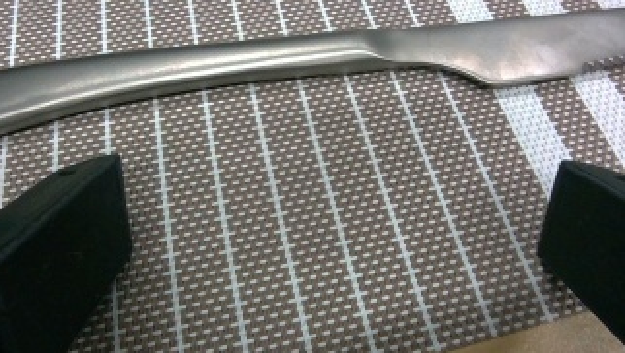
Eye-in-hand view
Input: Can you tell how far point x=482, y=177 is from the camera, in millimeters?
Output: roughly 105 millimeters
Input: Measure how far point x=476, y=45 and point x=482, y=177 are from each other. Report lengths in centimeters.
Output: roughly 3.8 centimeters
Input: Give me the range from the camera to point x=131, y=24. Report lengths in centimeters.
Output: roughly 11.9 centimeters
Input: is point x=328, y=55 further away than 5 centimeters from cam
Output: yes
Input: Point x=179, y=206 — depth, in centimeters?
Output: roughly 9.9 centimeters
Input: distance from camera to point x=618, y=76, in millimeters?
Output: roughly 119 millimeters
